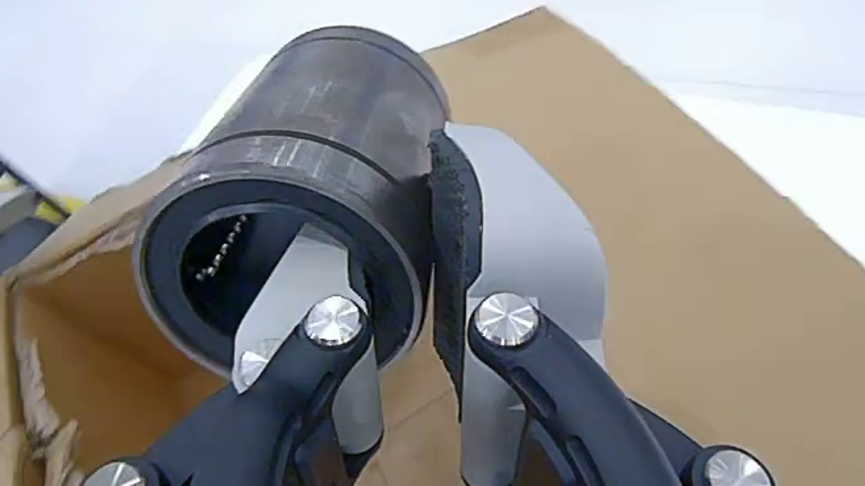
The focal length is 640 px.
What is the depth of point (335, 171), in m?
0.105
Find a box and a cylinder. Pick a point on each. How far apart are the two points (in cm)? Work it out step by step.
Box: at (54, 385), depth ≈ 31.2 cm
Cylinder: at (324, 142), depth ≈ 11.0 cm
Gap across the image ≈ 21.8 cm
Depth gap = 31.2 - 11.0 = 20.2 cm
Straight-line distance = √(gap across the image² + depth gap²) = √(21.8² + 20.2²) = 29.7 cm
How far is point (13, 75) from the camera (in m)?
2.049
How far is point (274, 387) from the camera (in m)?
0.079
